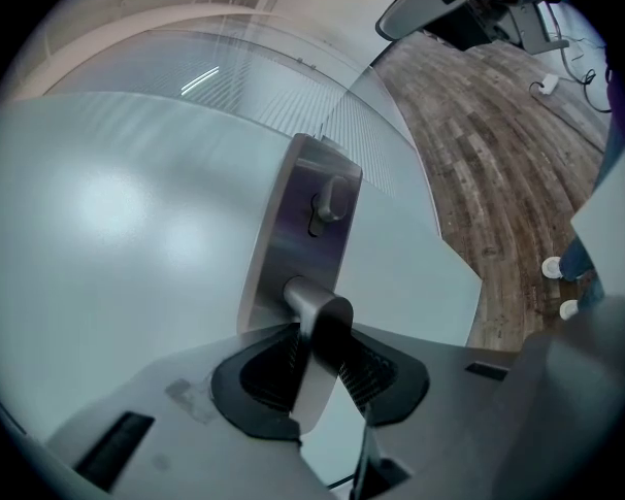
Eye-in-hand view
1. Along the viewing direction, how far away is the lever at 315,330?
The scene depth at the lever at 315,330 is 7.7 cm.
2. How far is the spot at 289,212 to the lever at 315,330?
The real-world distance between the spot at 289,212 and the lever at 315,330 is approximately 7.9 cm.
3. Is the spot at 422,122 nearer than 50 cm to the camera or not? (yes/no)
no
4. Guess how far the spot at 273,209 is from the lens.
Measured from the camera, the spot at 273,209 is 10.9 cm away.
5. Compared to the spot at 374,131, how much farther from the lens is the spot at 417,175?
Along the optical axis, the spot at 417,175 is offset behind the spot at 374,131 by 14.4 cm.
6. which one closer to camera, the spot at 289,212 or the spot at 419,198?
Looking at the spot at 289,212 and the spot at 419,198, what sits nearer the lens is the spot at 289,212.
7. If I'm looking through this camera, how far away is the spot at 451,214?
The estimated depth of the spot at 451,214 from the camera is 78.8 cm.
